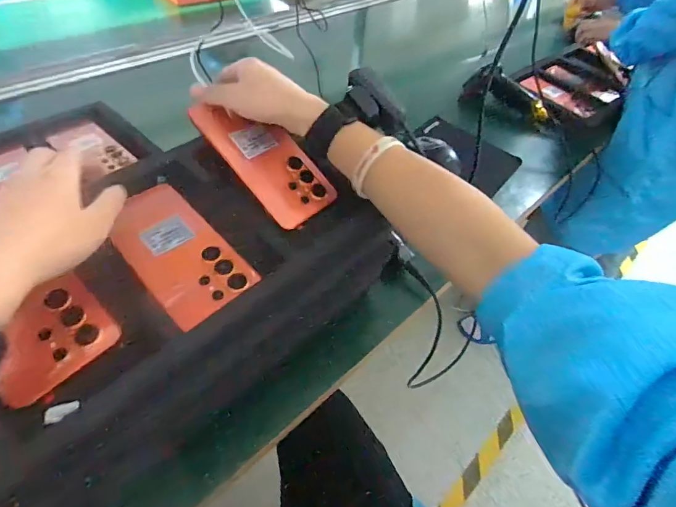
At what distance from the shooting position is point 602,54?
0.922m

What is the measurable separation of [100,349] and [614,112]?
3.364 ft

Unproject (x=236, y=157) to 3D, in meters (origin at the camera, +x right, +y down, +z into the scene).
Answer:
(-0.105, -0.102, 0.416)

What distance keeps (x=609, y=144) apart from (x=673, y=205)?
19.5cm

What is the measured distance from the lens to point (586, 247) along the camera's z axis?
3.558 feet

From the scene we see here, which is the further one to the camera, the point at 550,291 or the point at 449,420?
the point at 449,420

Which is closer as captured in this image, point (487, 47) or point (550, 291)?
point (550, 291)

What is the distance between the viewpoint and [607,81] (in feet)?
2.818

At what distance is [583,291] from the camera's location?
0.280 metres

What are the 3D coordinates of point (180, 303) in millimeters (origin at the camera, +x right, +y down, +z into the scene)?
(-129, 39, 341)

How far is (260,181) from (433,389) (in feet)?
3.027

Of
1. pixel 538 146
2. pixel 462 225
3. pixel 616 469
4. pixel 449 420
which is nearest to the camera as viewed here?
pixel 616 469

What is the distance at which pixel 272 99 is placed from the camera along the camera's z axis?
15.80 inches

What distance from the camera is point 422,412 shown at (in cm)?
115.8

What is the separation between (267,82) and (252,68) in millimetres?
24

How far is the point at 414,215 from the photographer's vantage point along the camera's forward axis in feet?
1.190

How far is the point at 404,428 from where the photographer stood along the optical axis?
3.809 feet

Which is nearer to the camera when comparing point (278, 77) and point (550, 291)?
point (550, 291)

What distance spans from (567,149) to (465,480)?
34.06 inches

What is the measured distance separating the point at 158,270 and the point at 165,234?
41 mm

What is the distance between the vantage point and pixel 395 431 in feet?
3.825

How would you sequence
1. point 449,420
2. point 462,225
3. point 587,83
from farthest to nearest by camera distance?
point 449,420, point 587,83, point 462,225

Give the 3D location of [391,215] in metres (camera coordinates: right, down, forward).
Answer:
(0.051, -0.037, 0.378)
